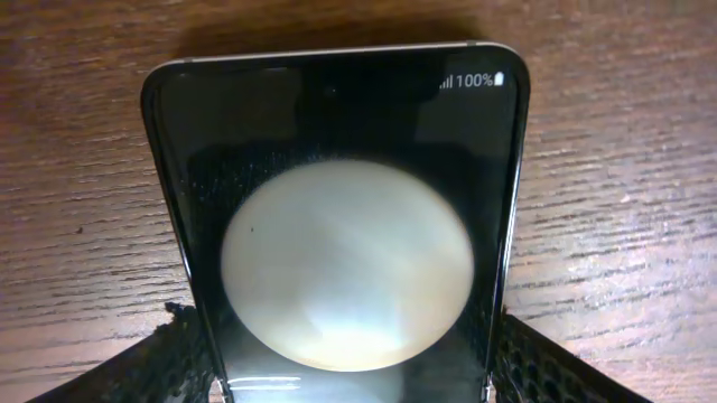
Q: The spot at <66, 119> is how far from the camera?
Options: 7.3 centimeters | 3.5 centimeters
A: 7.3 centimeters
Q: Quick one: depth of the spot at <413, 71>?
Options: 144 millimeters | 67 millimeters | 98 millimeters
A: 67 millimeters
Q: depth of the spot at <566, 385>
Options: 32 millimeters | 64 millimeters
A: 64 millimeters
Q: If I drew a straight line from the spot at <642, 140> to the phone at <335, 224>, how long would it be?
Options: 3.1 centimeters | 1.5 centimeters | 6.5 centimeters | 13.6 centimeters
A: 6.5 centimeters
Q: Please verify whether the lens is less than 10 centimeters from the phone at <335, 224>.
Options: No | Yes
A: Yes
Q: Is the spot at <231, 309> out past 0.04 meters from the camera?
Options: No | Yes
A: Yes
